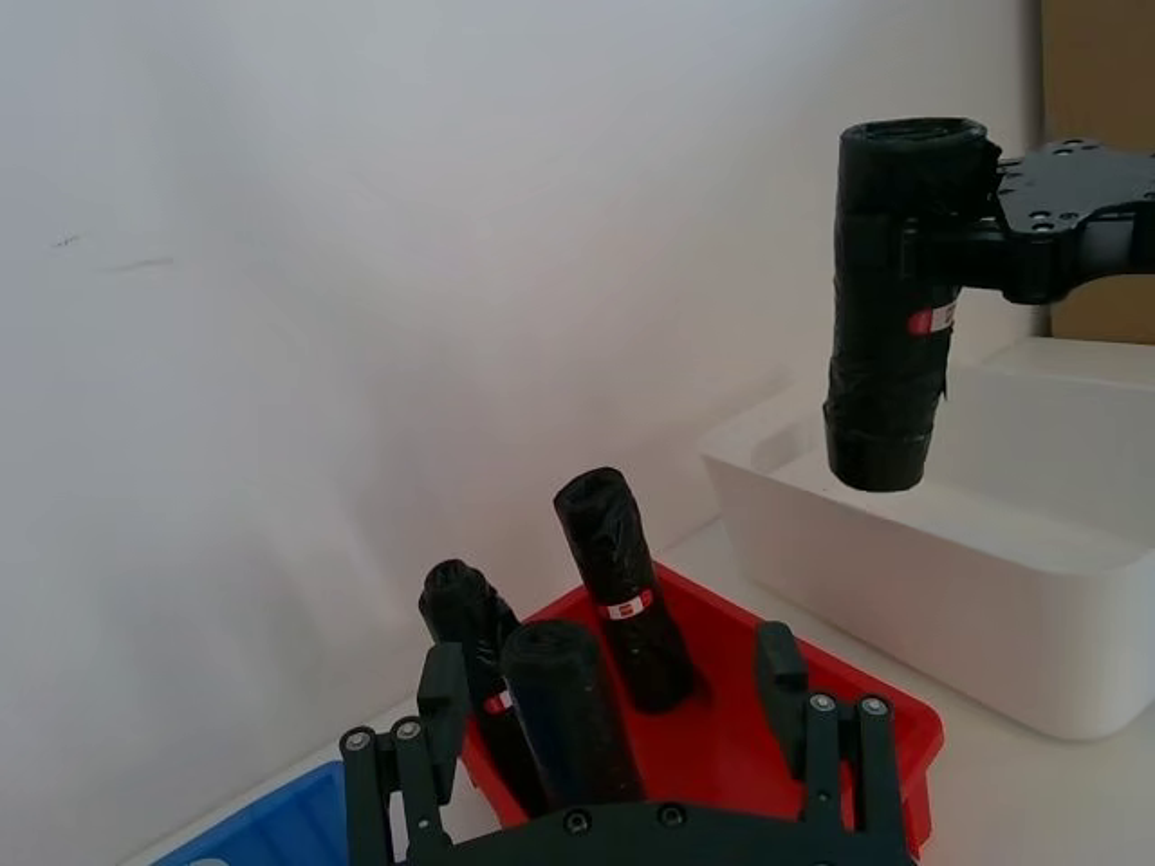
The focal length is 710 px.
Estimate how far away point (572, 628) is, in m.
0.290
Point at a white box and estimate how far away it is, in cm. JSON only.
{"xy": [1004, 576], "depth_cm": 32.8}
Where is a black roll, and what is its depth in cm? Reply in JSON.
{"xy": [596, 506], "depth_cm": 39.6}
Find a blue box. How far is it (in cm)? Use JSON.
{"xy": [295, 829], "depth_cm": 38.5}
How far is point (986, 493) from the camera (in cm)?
54.5
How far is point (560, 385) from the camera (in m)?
0.559
